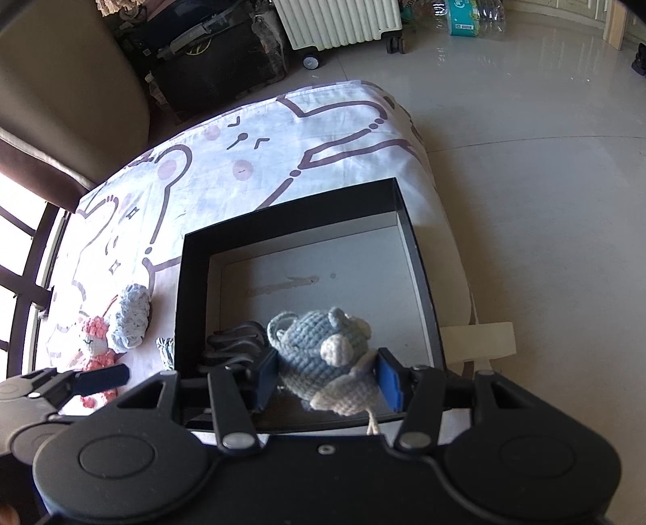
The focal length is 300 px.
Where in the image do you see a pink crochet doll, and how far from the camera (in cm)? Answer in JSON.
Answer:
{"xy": [94, 343], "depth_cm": 28.6}

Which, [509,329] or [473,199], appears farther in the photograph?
[473,199]

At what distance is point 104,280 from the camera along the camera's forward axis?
0.377 meters

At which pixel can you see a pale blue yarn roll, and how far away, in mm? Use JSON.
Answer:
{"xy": [131, 317], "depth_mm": 289}

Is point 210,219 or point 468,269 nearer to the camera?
point 210,219

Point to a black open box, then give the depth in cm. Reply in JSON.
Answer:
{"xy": [194, 282], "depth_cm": 25.7}

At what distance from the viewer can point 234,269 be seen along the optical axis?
0.306m

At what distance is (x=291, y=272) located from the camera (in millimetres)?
290

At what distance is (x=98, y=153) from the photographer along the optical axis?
54.6cm

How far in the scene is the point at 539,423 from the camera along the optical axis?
0.172 ft

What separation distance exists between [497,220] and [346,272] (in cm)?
32.7

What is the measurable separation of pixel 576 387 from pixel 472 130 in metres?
0.525

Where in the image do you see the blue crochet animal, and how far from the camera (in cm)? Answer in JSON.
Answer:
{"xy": [318, 351], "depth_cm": 12.3}

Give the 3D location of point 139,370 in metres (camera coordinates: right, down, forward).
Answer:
(-0.226, 0.108, 0.295)

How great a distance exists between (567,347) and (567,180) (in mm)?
335

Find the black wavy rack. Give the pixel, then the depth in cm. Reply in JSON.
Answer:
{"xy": [232, 343], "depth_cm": 22.9}

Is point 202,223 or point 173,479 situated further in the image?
point 202,223

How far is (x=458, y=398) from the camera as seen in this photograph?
0.082m

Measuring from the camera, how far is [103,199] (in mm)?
477

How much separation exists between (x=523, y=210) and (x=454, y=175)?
0.143m

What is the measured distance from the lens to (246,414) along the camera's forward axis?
0.216 ft

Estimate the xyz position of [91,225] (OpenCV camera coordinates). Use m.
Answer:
(-0.484, -0.111, 0.463)
